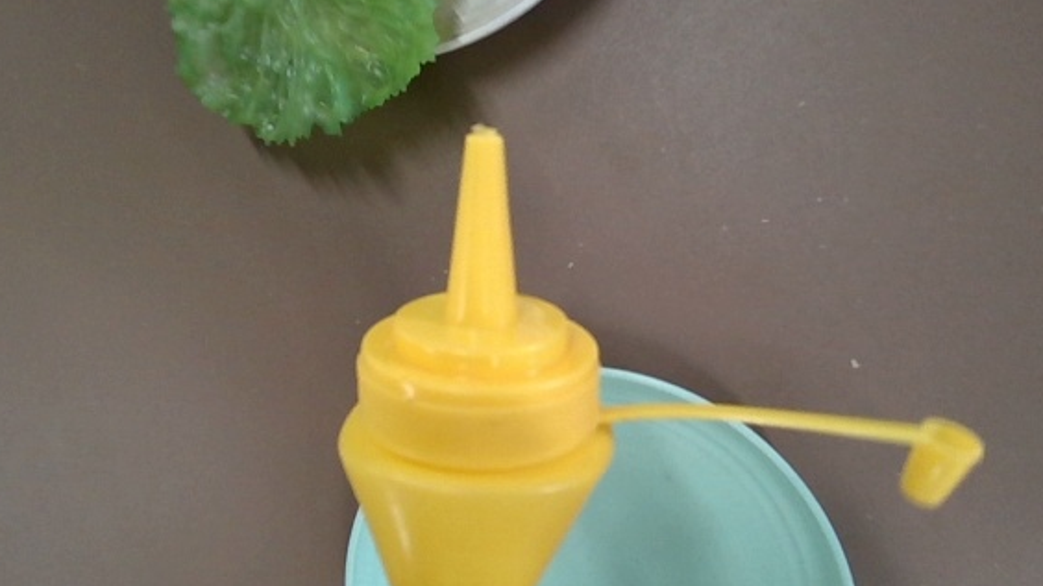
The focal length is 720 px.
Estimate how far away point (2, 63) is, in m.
0.34
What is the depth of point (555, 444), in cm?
10.4
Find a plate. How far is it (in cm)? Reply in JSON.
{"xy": [701, 575], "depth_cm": 27.9}
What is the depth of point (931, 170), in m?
0.25
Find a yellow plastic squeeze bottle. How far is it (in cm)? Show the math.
Position in the image: (476, 442)
Edges: (352, 414), (580, 511)
Apparent size = sqrt((580 - 352)**2 + (511 - 414)**2) = 248 px
Actual size ~ 3.8 cm
Distance from the camera = focal length * actual size / apparent size = 720 * 3.8 / 248 = 11.0 cm
